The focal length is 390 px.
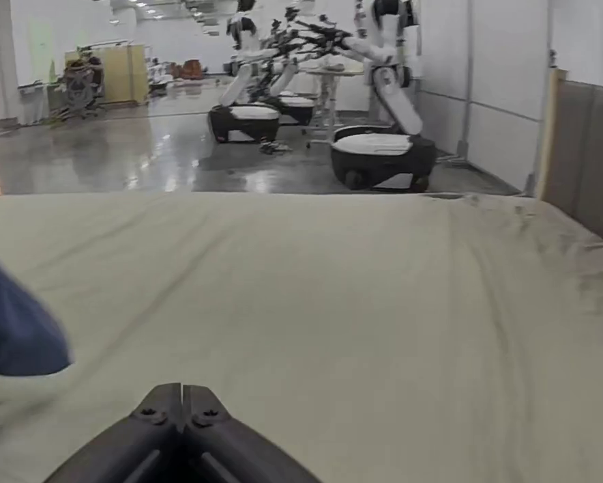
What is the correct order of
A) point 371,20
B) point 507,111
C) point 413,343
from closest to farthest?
1. point 413,343
2. point 371,20
3. point 507,111

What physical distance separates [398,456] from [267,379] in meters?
0.158

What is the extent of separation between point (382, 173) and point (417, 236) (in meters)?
1.801

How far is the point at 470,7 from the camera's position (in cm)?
283.4

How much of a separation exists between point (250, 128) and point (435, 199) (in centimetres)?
298.3

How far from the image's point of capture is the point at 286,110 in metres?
4.723

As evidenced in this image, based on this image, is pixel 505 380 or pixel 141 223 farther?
pixel 141 223

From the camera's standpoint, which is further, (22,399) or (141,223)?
(141,223)

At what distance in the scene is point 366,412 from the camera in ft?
1.210

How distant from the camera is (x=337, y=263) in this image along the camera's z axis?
654mm

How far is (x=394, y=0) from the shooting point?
208.1 cm

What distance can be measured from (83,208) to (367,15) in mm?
2247

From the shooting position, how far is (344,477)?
29.8cm

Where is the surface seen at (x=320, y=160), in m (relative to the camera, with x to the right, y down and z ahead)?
(0.182, -0.677, 3.305)

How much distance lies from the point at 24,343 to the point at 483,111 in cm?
345.4

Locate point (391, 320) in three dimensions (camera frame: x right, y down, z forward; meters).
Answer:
(0.124, 0.103, 0.517)

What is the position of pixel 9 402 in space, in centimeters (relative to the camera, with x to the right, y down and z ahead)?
(-28.2, 17.3, 29.3)

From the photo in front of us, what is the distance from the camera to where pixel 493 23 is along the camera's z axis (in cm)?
259.3

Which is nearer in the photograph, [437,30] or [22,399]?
[22,399]

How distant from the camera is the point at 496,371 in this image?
0.430m

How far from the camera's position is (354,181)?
257.4 centimetres

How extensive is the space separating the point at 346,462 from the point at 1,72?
7809 mm

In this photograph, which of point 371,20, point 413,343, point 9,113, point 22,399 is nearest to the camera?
point 22,399
